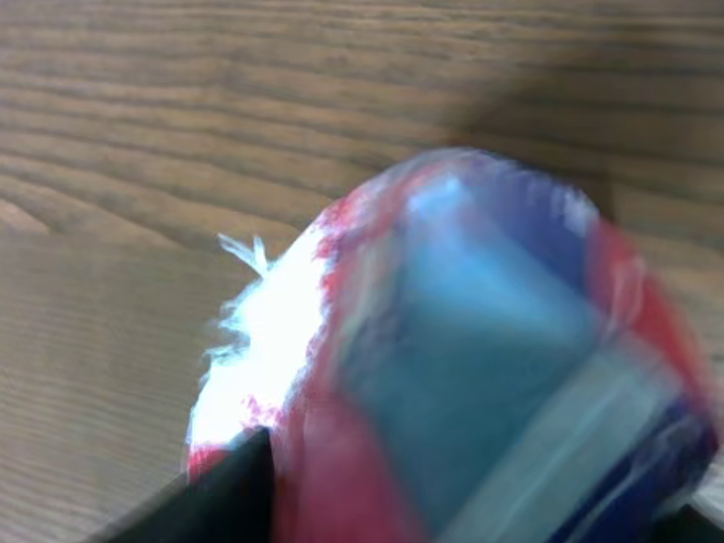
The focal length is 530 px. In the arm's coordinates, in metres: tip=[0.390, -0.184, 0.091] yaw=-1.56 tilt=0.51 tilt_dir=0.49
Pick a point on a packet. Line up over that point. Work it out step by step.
Packet: at (467, 367)
Going straight down, the gripper lands at: (418, 456)
Offset right in the picture ≈ 0.009 m
Offset up in the picture ≈ 0.017 m
Picture right, in the arm's axes = (cos(yaw), sin(yaw)) = (cos(-1.56), sin(-1.56)) = (0.011, -1.000)
Picture up, in the arm's axes = (-sin(yaw), cos(yaw)) = (1.000, 0.011)
Move = offset right × picture right + offset up × picture up = 0.009 × (0.011, -1.000) + 0.017 × (1.000, 0.011) = (0.017, -0.009) m
New position = tip + move = (0.390, -0.184) + (0.017, -0.009) = (0.407, -0.193) m
Distance to move = √(0.017² + (-0.009)²) = 0.019 m
Lined up already (within 0.02 m)? 0.019 < 0.02, so yes
